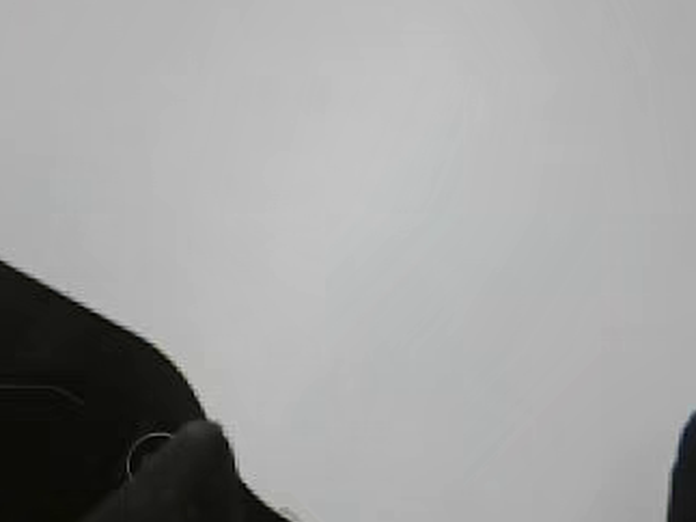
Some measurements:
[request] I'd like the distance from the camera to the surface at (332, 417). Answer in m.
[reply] 0.30 m
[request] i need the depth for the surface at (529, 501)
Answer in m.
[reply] 0.29 m
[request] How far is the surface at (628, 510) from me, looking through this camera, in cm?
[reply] 28 cm
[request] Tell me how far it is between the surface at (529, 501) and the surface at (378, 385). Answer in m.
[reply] 0.05 m
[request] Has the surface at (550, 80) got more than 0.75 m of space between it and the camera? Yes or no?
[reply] No
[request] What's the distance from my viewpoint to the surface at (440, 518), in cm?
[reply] 29 cm
